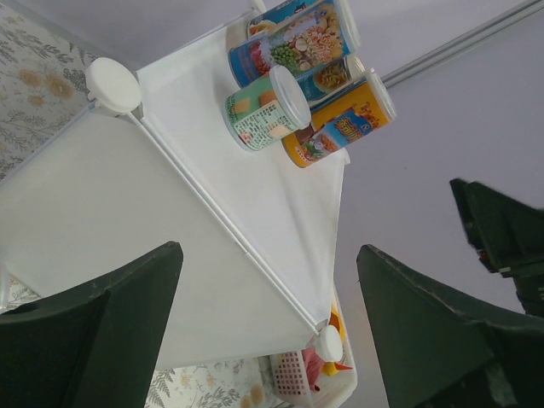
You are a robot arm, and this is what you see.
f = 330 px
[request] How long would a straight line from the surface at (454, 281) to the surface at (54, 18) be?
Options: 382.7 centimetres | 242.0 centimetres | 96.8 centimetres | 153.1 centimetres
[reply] 96.8 centimetres
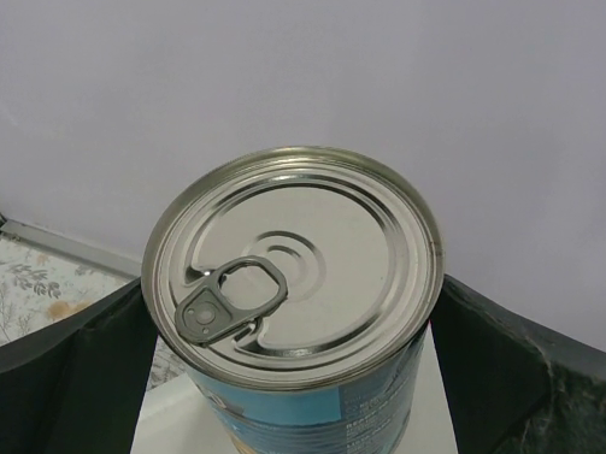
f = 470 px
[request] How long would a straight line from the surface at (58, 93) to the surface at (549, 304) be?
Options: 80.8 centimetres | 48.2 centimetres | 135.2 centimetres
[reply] 48.2 centimetres
